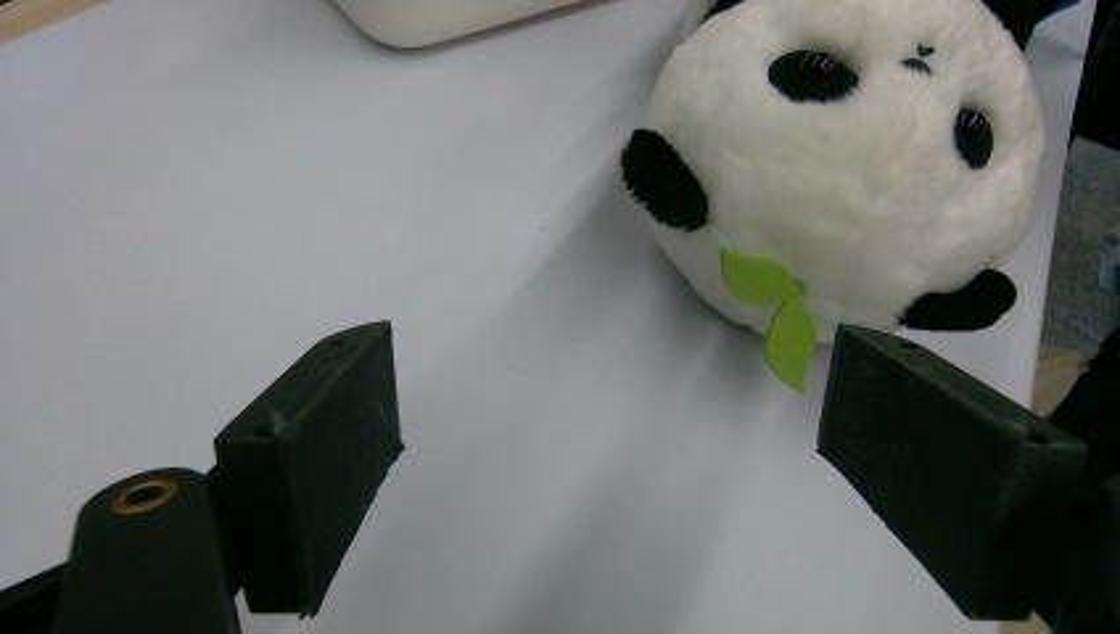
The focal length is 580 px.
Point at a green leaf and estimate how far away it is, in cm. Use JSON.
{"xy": [791, 336], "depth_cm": 18.7}
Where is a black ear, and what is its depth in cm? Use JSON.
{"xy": [965, 310], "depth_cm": 18.1}
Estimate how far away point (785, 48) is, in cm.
18.2
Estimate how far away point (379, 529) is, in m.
0.184
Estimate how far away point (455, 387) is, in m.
0.214
